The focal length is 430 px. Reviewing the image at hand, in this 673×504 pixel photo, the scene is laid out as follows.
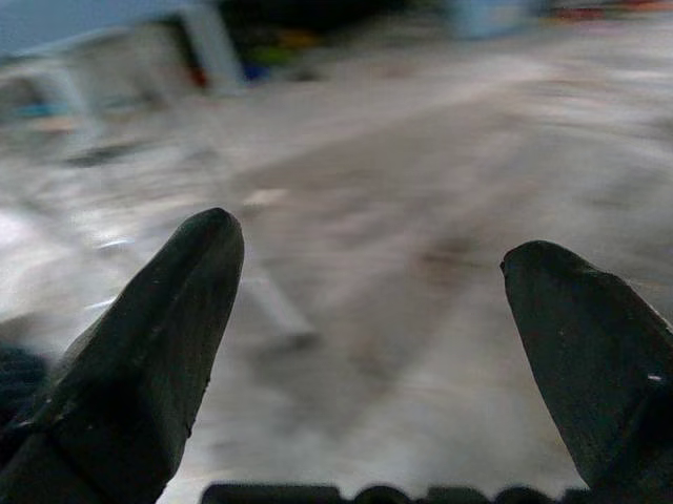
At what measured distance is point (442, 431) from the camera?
75.5 cm

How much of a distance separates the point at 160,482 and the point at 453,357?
0.820 meters

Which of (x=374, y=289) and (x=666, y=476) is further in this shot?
(x=374, y=289)

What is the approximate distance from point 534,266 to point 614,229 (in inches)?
40.19

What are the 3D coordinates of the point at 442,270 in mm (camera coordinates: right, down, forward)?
(243, 51, 960)

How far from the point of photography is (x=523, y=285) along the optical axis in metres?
0.094

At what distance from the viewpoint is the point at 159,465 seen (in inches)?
2.61

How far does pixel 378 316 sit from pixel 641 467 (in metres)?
0.861

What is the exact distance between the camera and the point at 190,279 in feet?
0.239

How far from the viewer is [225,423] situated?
0.834 metres

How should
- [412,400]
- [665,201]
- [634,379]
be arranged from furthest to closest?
[665,201]
[412,400]
[634,379]

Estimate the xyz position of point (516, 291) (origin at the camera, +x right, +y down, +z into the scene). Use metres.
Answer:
(0.042, 0.010, 0.098)

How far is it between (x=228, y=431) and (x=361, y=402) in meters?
0.266

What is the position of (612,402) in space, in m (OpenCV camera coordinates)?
(0.043, 0.024, 0.065)

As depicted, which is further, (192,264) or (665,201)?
(665,201)

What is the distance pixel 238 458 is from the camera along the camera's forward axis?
2.588 feet

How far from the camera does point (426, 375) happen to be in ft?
2.676

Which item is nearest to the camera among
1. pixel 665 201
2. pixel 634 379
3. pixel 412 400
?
pixel 634 379

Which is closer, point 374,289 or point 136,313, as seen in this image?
point 136,313

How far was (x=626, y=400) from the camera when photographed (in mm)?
62

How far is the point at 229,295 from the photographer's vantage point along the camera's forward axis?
0.309 ft

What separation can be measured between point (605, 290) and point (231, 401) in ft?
2.894

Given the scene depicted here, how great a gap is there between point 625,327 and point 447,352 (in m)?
0.812
